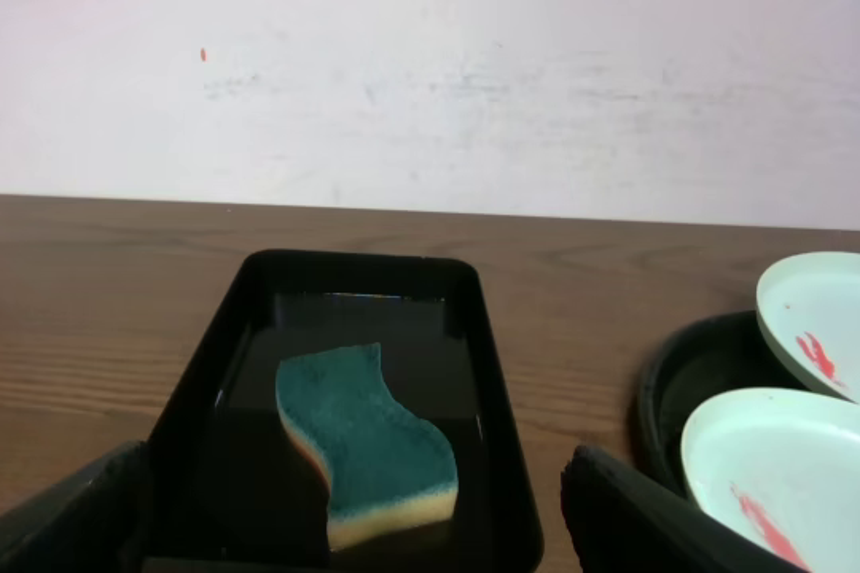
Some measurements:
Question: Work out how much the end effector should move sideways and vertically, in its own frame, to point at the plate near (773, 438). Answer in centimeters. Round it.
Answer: right 25 cm, then down 14 cm

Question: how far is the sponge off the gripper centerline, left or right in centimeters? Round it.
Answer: right 1 cm

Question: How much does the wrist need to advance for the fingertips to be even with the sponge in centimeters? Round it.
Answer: 13 cm

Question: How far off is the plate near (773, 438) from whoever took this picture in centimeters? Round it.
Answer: 31 cm

